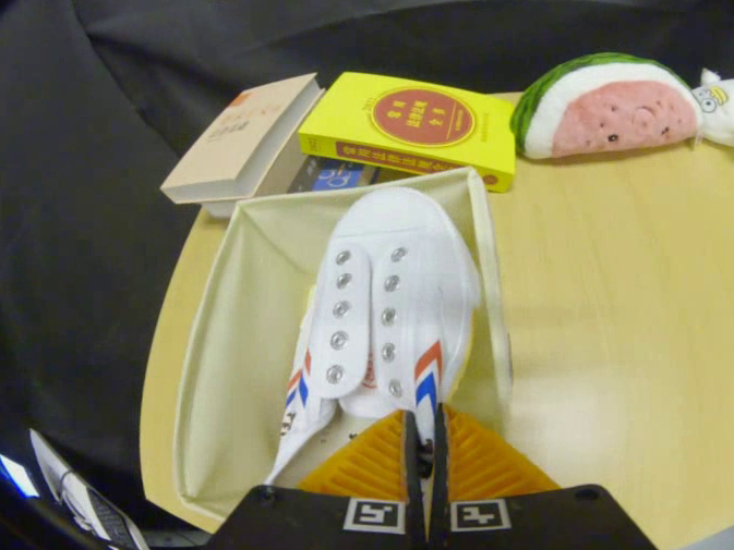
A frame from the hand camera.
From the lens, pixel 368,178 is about 0.320 metres away.
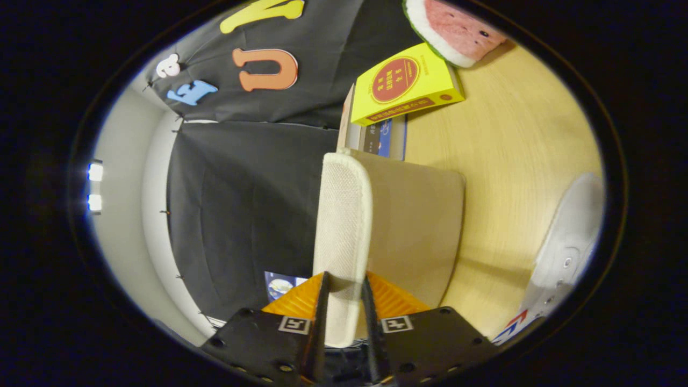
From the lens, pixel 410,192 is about 0.157 metres away.
